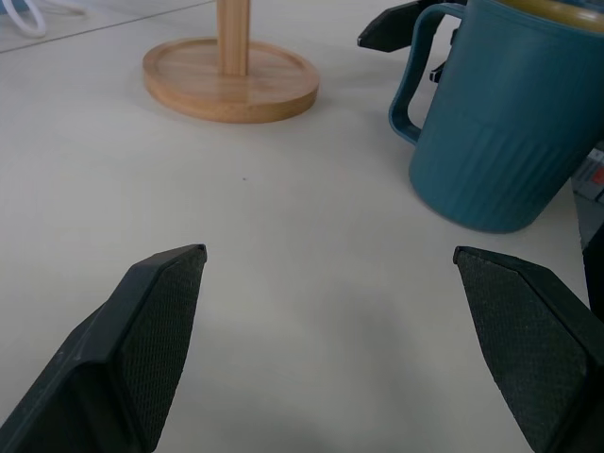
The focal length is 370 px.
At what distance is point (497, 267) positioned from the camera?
0.275ft

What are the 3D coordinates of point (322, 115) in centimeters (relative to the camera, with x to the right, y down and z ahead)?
(1.5, -8.0, 26.7)

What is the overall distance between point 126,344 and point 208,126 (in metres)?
0.195

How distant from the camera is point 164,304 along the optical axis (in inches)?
2.93

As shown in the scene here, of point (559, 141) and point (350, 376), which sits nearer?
point (350, 376)

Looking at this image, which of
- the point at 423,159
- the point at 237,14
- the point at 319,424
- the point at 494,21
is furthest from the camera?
the point at 237,14

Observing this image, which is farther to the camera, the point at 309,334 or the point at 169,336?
the point at 309,334

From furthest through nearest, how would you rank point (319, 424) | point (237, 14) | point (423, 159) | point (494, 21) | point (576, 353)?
point (237, 14)
point (423, 159)
point (494, 21)
point (319, 424)
point (576, 353)

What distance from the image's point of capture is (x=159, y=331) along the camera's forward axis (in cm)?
7.2

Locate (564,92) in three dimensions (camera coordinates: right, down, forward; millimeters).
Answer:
(104, -53, 145)

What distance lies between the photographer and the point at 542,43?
0.456ft

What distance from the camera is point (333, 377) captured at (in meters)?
0.122

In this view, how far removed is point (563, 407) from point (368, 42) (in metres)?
0.283

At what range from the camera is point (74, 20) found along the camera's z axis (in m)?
0.339

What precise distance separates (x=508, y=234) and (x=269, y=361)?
148 mm

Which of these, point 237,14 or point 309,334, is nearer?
point 309,334

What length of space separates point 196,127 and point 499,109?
0.167 metres

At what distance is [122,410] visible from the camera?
0.201 ft

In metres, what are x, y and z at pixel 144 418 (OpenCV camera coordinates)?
(-0.028, 0.034, 0.066)

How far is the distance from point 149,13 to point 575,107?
1.292 ft

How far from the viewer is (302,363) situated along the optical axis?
0.404 ft

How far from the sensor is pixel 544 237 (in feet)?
0.654

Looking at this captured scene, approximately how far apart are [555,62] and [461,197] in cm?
7.0
